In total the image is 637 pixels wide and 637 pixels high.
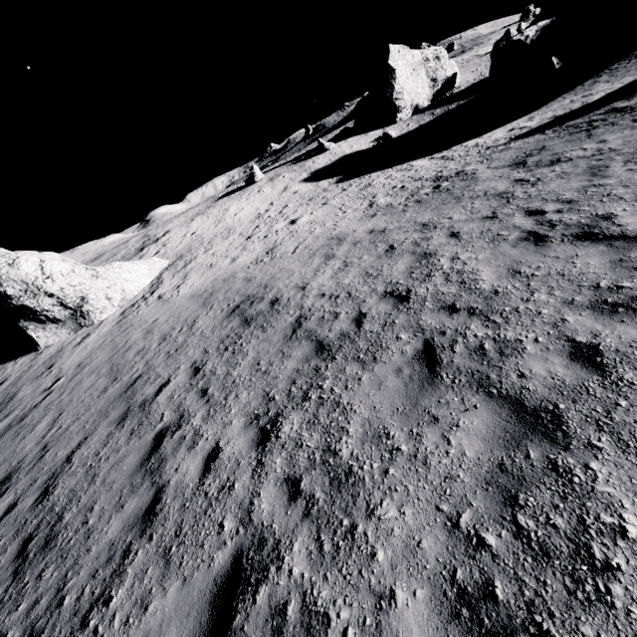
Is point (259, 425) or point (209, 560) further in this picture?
point (259, 425)

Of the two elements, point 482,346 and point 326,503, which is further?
point 482,346

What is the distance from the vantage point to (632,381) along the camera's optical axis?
11.2 ft

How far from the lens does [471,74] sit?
41156 millimetres

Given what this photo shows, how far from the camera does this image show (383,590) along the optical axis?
295 cm

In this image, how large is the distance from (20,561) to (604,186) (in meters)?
14.3

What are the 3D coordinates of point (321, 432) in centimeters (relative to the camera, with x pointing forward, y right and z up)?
(495, 5, -177)

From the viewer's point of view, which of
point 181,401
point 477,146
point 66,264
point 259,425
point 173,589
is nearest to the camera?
point 173,589

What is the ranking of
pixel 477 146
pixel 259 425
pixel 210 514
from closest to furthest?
pixel 210 514, pixel 259 425, pixel 477 146

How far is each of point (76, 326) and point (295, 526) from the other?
19598 millimetres

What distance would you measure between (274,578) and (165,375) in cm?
728

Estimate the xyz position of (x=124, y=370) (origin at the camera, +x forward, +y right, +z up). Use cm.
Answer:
(1124, -683, -184)

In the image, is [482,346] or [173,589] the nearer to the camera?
[173,589]

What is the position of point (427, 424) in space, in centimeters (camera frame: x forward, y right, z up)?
(420, 144, -140)

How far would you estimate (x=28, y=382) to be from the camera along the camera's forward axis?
14742 millimetres

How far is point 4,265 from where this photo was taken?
1622cm

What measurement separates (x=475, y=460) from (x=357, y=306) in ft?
15.7

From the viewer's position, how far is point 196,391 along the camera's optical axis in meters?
7.86

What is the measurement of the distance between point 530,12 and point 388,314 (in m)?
114

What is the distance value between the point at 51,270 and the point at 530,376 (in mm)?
21199

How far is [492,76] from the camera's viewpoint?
28953mm

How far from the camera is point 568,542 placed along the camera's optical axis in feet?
8.61

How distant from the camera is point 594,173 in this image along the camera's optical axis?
8.34 m
